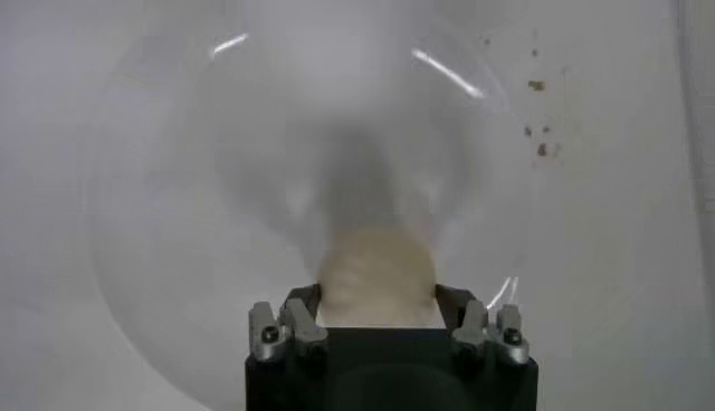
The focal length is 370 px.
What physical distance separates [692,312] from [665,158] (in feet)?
0.46

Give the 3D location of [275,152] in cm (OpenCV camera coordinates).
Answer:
(-6.4, -4.0, 27.0)

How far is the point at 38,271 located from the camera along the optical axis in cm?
24.8

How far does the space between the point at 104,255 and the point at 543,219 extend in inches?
13.29

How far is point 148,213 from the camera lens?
253 mm

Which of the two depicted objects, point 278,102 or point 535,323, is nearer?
point 278,102

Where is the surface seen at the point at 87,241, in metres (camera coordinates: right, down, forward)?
(-0.189, 0.024, 0.251)

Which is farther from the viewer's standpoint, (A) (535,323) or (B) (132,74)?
(A) (535,323)

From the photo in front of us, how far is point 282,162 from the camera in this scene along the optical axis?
0.27 m

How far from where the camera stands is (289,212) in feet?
0.89

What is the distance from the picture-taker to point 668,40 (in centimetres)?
33.2

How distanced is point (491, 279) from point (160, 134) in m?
0.27

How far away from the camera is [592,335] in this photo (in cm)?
31.2

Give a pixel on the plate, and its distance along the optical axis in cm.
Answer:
(189, 200), 25.9 cm

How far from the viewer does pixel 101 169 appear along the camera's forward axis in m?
0.24

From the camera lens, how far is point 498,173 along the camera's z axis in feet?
0.96

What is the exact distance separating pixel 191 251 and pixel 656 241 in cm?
39.1

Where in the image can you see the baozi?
[374, 274]
